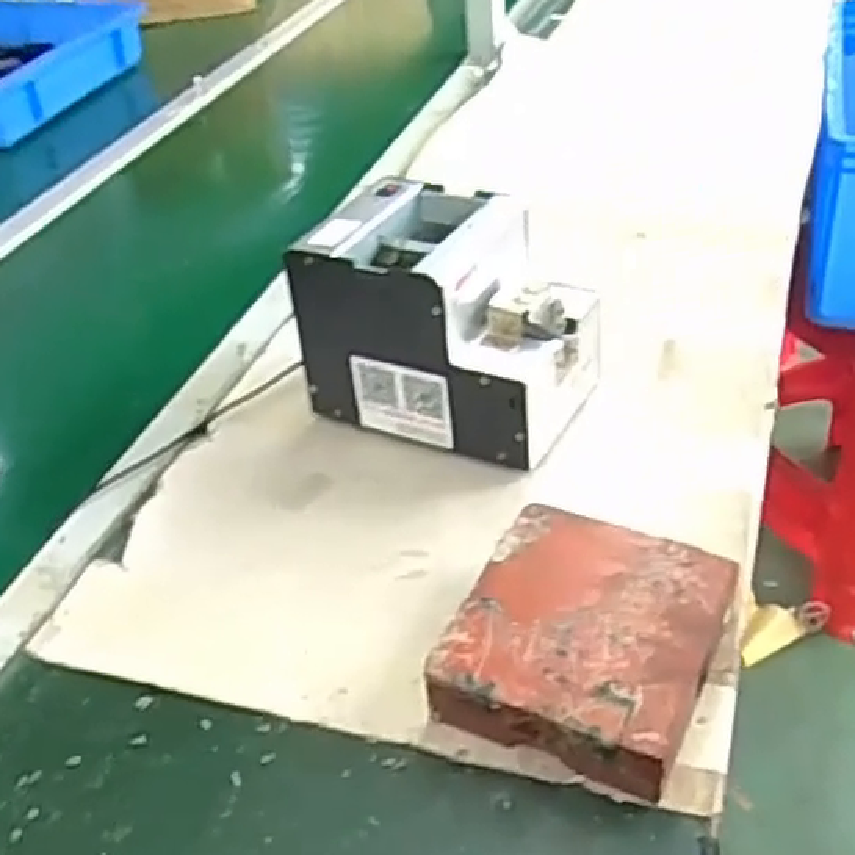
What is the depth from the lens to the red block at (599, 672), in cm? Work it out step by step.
Edge pixels: (461, 603), (700, 694)
Real size across the line of sight: about 14.1 cm
Size in the image = sqrt((700 - 461)^2 + (694 - 603)^2) = 256 px
Focal length: about 1060 px
Depth = focal length * real size / size in the image = 1060 * 14.1 / 256 = 58.4 cm
